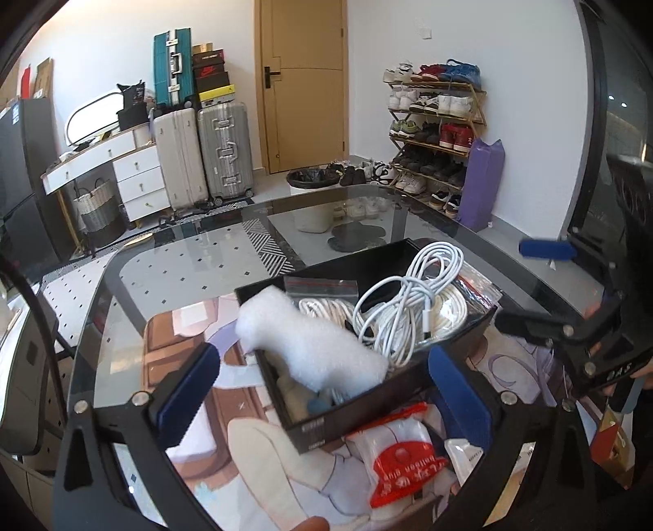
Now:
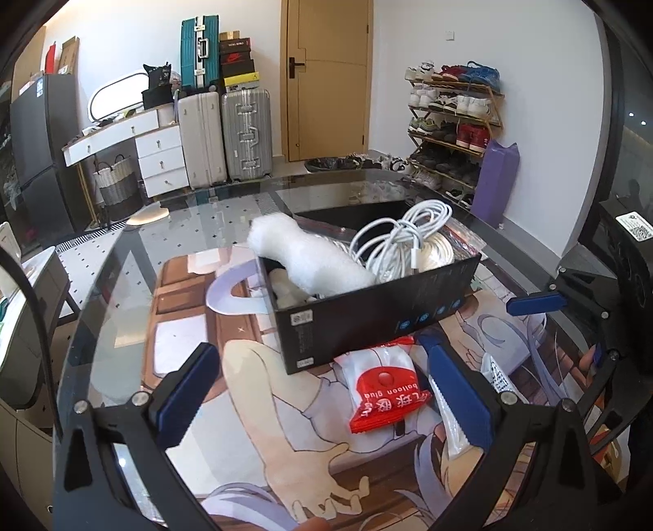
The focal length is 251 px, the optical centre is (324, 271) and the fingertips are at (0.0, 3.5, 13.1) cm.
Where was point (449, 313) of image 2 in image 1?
[460, 362]
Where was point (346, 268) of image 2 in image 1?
[356, 362]
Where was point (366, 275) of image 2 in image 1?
[378, 364]
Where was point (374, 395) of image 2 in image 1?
[392, 476]
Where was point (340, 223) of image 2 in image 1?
[338, 276]
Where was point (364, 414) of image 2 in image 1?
[383, 494]
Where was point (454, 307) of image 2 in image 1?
[465, 357]
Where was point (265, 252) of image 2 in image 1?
[260, 345]
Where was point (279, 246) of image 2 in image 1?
[276, 339]
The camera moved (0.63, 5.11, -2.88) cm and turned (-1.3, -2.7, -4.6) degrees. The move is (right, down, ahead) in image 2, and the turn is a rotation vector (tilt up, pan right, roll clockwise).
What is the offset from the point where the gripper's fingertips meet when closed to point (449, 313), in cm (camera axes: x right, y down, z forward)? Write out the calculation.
In image 1: (460, 362)
Lens distortion: too large to triangulate
Depth by eye ≈ 22.8 cm
Right of the camera ≈ 12.5 cm
Down from the camera ≈ 4.2 cm
From the fingertips = (right, down, depth) - fingertips = (12.5, 4.2, 22.8) - (0.0, 3.5, 13.1) = (12.5, 0.7, 9.7) cm
Would closing now pinch that exact spot? no
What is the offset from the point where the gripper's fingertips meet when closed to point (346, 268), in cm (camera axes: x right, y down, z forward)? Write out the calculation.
In image 1: (356, 362)
Lens distortion: small
Corrected for the turn = (356, 362) rotated by (1.3, 2.7, 4.6) degrees = (361, 359)
Parallax in y = 359 - 268 = 91 px
Pixels from centre = 359 - 271 = 88 px
Depth = (focal length × move down - pixels from centre × move ahead) / parallax = (251 × 5.11 - 88 × (-2.88)) / 91 = (1282.61 - (-253.44)) / 91 = 1536.05 / 91 = 16.9 cm
Right of the camera = (x - centre x) × depth / focal length = (346 - 324) × 16.9 / 251 = 1.5 cm
Down from the camera = (y - centre y) × depth / focal length = (268 - 271) × 16.9 / 251 = -0.2 cm
From the fingertips = (right, down, depth) - fingertips = (1.5, -0.2, 16.9) - (0.0, 3.5, 13.1) = (1.5, -3.7, 3.8) cm
Would closing now pinch that exact spot? no
